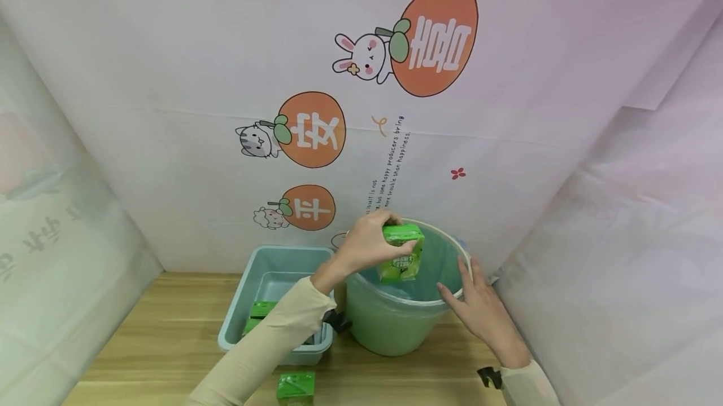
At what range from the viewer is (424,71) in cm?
43.0

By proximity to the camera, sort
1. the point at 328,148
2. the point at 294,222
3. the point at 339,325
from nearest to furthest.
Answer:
the point at 339,325, the point at 328,148, the point at 294,222

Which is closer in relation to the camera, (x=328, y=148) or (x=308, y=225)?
(x=328, y=148)

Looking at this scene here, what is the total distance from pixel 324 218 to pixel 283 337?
340 millimetres

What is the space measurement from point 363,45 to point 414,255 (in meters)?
0.370

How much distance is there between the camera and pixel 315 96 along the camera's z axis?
0.452 m

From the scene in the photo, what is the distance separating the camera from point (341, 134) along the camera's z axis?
49.2 centimetres

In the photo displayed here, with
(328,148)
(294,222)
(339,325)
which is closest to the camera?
(339,325)

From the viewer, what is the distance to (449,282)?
61.9 cm

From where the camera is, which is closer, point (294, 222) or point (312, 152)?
point (312, 152)

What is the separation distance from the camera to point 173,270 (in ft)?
2.595

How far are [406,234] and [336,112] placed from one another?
26.1cm

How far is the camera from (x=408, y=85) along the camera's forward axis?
1.451ft

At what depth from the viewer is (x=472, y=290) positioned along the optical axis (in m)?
0.473

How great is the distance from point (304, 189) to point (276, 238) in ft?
0.656

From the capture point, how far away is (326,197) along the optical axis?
0.601m

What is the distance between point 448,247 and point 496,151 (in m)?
0.253

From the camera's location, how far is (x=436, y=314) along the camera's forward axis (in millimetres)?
467

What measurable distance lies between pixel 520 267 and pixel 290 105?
0.763 metres

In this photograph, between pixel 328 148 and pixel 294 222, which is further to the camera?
pixel 294 222

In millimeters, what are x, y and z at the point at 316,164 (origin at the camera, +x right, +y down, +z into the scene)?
(-75, -84, 538)

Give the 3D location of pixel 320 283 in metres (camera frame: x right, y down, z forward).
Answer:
(-0.046, 0.122, 0.361)

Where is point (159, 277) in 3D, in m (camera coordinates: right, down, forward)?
(-0.559, 0.238, 0.768)
